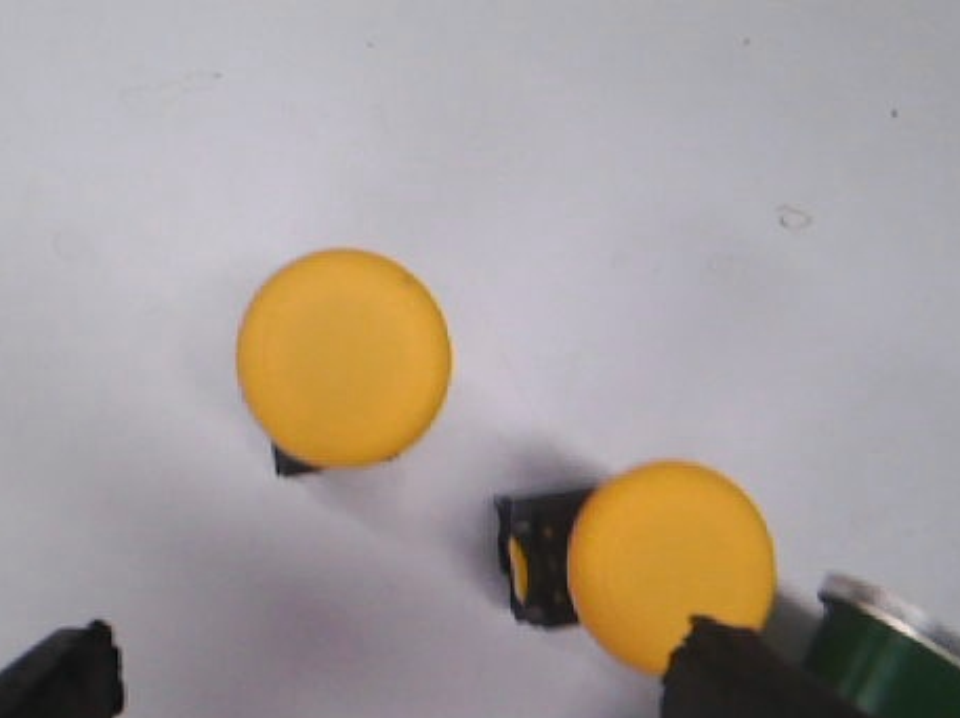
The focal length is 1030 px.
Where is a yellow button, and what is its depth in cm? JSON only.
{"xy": [343, 336], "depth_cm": 18.3}
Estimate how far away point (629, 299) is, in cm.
26.9
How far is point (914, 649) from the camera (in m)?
0.198
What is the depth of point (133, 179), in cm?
25.5
